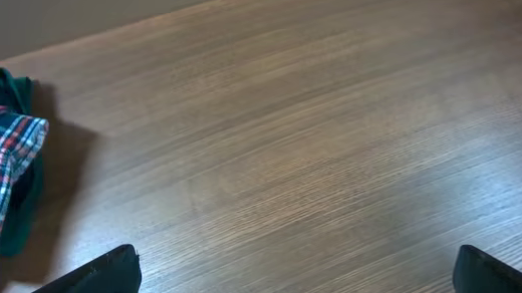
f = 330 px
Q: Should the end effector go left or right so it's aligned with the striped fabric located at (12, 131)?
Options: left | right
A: left
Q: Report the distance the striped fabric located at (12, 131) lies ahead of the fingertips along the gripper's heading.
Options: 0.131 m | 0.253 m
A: 0.253 m
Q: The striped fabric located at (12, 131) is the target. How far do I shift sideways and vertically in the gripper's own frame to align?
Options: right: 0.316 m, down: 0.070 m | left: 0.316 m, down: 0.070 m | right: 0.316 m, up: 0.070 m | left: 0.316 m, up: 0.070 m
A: left: 0.316 m, down: 0.070 m
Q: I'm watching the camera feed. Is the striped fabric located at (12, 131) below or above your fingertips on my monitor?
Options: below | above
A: above
